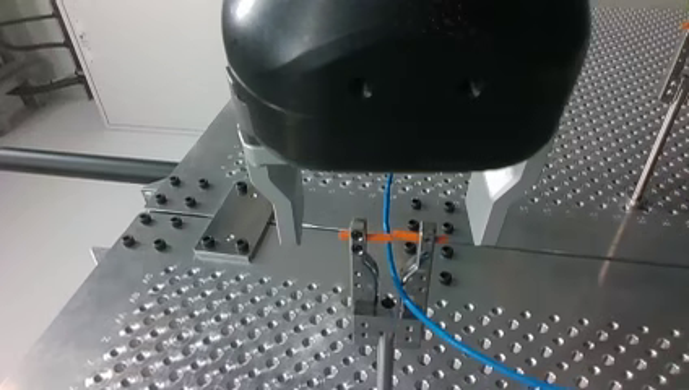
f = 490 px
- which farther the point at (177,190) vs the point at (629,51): The point at (629,51).
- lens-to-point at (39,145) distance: 74.8 in.
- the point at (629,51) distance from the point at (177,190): 26.1 in.
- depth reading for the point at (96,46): 68.5 in.
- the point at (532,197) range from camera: 18.4 in.
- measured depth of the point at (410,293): 8.0 in.
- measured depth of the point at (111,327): 14.2 in.
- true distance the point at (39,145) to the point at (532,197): 78.3 in.
